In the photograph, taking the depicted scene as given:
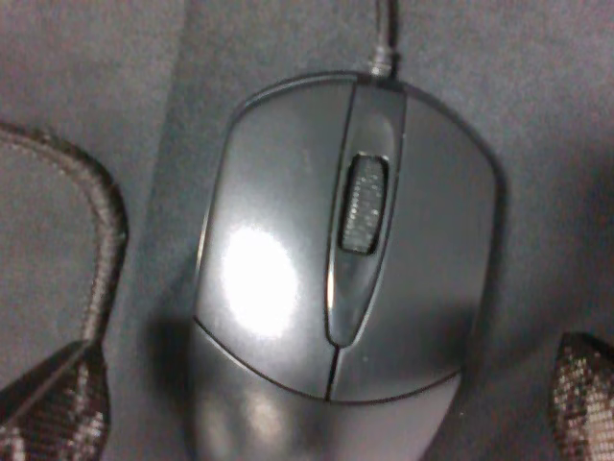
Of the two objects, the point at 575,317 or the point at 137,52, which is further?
the point at 575,317

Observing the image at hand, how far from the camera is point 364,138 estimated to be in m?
0.116

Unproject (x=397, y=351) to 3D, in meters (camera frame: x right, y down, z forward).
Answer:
(0.018, 0.024, 0.117)

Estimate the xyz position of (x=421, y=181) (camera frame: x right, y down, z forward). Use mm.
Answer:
(23, -10, 118)

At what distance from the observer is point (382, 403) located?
0.388 feet

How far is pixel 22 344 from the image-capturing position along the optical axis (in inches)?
5.90

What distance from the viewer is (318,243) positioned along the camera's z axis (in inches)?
4.49

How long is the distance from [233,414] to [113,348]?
5.0 centimetres

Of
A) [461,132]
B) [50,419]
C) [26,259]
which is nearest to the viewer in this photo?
[50,419]

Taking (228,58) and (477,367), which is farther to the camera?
(477,367)

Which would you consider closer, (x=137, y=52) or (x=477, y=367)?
(x=137, y=52)

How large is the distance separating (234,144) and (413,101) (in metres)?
0.038

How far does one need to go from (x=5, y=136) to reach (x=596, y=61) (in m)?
0.137

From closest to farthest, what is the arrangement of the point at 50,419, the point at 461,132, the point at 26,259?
the point at 50,419 < the point at 461,132 < the point at 26,259

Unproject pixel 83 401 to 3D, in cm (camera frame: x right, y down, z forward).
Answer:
(-4.3, 3.2, 11.3)

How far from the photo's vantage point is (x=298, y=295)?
0.114 meters

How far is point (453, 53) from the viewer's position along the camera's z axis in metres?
0.135

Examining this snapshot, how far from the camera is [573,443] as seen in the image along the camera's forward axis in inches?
4.75

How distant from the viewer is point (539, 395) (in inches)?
6.44

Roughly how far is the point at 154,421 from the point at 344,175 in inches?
3.56

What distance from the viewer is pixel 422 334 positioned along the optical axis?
0.118 metres

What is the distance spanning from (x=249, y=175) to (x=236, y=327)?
0.098ft

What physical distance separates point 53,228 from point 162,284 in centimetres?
2.9
